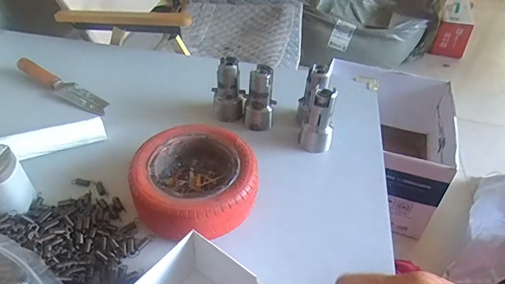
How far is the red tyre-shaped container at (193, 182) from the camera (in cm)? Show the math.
Edge pixels: (128, 180), (259, 180)
True span ≈ 16.2 cm
Apparent span = 259 − 128 = 131 px
Focal length ≈ 380 px
Distance = focal length × true span ÷ apparent span = 380 × 16.2 ÷ 131 = 47.0 cm
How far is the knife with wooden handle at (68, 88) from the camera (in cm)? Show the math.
Edge pixels: (16, 62), (104, 110)
True span ≈ 16.9 cm
Apparent span = √((104 − 16)² + (110 − 62)²) = 100 px
Distance = focal length × true span ÷ apparent span = 380 × 16.9 ÷ 100 = 64.2 cm
